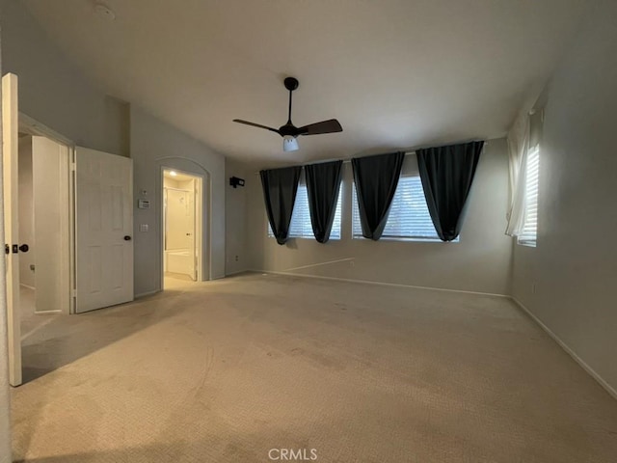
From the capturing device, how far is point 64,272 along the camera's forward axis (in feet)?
10.2

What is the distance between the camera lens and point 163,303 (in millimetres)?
3541

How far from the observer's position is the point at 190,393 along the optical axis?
166cm

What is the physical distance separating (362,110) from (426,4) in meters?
1.46

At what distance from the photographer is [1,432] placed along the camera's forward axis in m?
1.06

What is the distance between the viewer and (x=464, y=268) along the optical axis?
4.21 metres

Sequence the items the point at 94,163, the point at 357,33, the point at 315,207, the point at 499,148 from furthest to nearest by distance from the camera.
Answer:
the point at 315,207 → the point at 499,148 → the point at 94,163 → the point at 357,33

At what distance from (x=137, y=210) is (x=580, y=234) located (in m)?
5.04

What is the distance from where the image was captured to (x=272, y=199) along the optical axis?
5809 mm

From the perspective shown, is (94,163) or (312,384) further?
(94,163)

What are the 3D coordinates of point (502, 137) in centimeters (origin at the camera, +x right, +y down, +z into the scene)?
(296, -143, 396)

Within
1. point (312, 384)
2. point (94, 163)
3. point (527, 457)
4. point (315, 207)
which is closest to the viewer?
point (527, 457)

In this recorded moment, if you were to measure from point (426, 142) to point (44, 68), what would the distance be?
4.85 m

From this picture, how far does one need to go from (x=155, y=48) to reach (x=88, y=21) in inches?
22.3

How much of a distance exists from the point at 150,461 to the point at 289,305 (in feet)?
7.82

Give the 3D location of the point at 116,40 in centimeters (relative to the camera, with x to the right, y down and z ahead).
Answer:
(-200, -198, 271)

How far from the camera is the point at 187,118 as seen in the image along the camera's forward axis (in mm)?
4035

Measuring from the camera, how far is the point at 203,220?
197 inches

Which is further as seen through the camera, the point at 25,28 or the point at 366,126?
the point at 366,126

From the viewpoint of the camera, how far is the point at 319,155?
505 cm

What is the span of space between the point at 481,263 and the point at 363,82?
3.27 metres

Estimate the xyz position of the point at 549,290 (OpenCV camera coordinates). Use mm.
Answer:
(2463, 607, 2658)

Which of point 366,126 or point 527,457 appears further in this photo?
point 366,126
